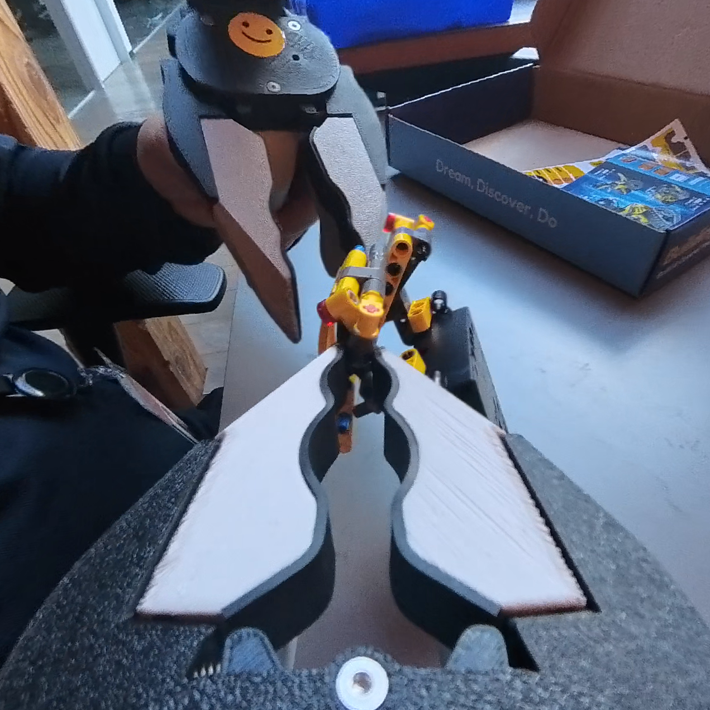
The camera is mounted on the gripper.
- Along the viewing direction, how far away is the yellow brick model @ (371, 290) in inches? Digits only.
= 5.6
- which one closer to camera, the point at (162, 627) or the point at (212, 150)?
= point at (162, 627)
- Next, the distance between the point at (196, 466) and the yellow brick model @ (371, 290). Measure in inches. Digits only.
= 3.0
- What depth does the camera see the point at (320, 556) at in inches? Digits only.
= 2.7
